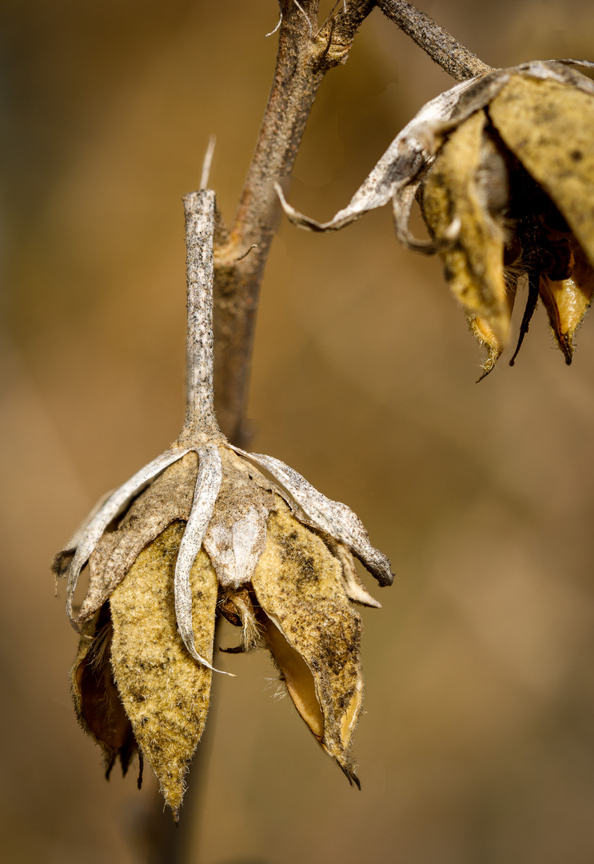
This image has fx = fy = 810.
Query: The dried seed pod at (213,570) to the curled papery strip at (194,542), how far, in mm?
Result: 3 mm
Query: I'm checking: the dried seed pod at (213,570) further than 27 mm from the camera?
a. No b. Yes
Result: b
Query: What's the length of the vector from the vertical branch at (200,314) to the papery dried husk at (164,659)?
a. 95 mm b. 30 mm c. 53 mm
Result: b
